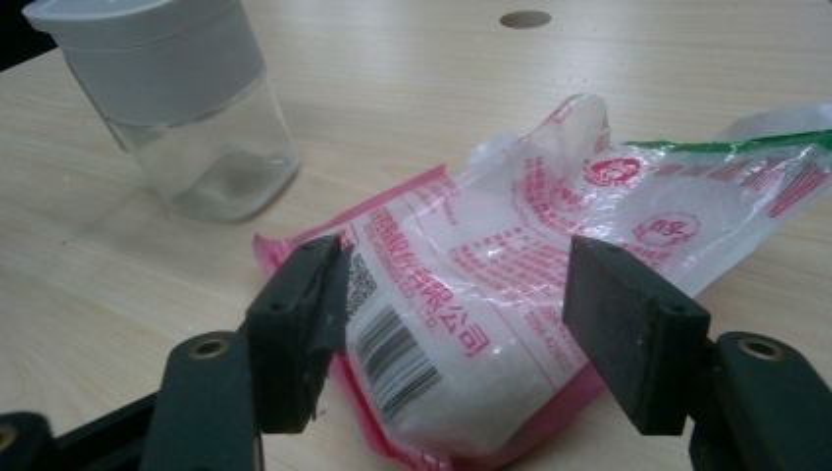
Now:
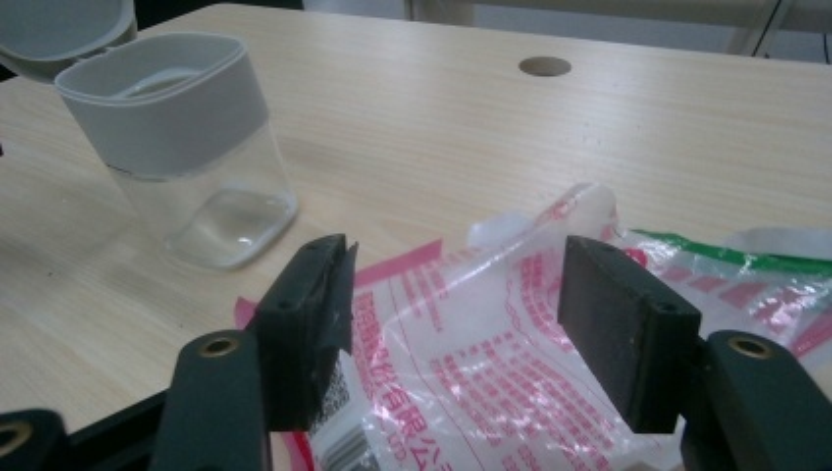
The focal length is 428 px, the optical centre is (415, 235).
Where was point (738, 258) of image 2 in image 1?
[725, 147]
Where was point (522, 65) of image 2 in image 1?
[503, 20]
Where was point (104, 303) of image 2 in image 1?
[121, 261]
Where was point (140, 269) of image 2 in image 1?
[152, 230]
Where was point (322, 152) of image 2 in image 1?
[317, 112]
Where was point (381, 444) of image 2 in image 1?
[412, 316]
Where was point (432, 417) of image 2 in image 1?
[456, 289]
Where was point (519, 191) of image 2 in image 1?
[511, 129]
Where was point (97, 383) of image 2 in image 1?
[125, 329]
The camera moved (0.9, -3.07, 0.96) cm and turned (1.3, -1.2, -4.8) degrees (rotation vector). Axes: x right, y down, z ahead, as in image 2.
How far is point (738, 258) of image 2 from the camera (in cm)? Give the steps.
Same point in image 1: (725, 147)
Lens distortion: small
Corrected for the turn = (725, 147) rotated by (-1.3, 1.2, 4.8) degrees = (744, 183)
Parallax in y = 183 − 258 = -75 px
Pixels from centre = 183 − 235 = -52 px
Depth = (focal length × move down − pixels from centre × move ahead) ÷ parallax = (428 × (-3.07) − (-52) × 0.96) ÷ (-75) = (-1313.96 − (-49.92)) ÷ (-75) = -1264.04 ÷ (-75) = 16.9 cm
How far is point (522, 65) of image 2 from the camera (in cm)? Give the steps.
Same point in image 1: (503, 20)
Lens distortion: small
Corrected for the turn = (503, 20) rotated by (-1.3, 1.2, 4.8) degrees = (529, 39)
Parallax in y = 39 − 65 = -26 px
Pixels from centre = 39 − 235 = -196 px
Depth = (focal length × move down − pixels from centre × move ahead) ÷ parallax = (428 × (-3.07) − (-196) × 0.96) ÷ (-26) = (-1313.96 − (-188.16)) ÷ (-26) = -1125.8 ÷ (-26) = 43.3 cm
